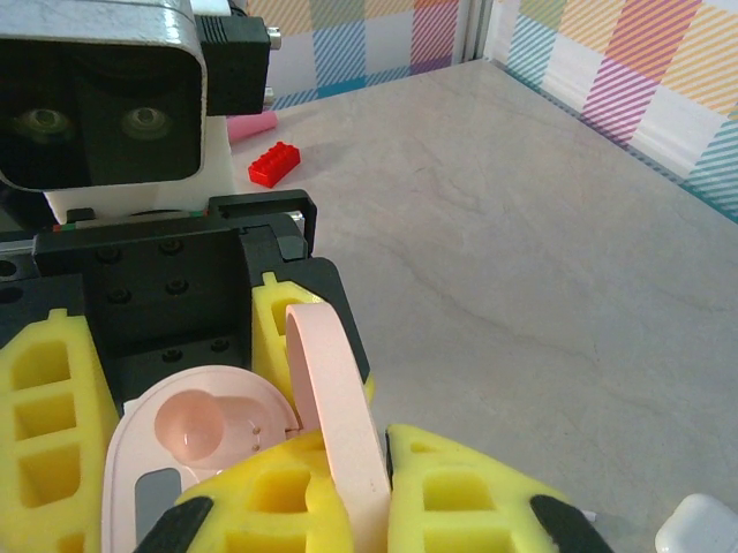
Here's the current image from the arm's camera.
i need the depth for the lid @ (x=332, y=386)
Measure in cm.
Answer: 7.2
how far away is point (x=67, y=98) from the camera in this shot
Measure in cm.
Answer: 8.1
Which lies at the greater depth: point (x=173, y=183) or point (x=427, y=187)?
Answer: point (x=427, y=187)
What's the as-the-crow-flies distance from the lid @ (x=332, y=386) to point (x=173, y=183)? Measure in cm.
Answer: 9.3
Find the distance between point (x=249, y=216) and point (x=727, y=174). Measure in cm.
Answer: 58.1
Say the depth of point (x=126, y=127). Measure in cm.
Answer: 9.1
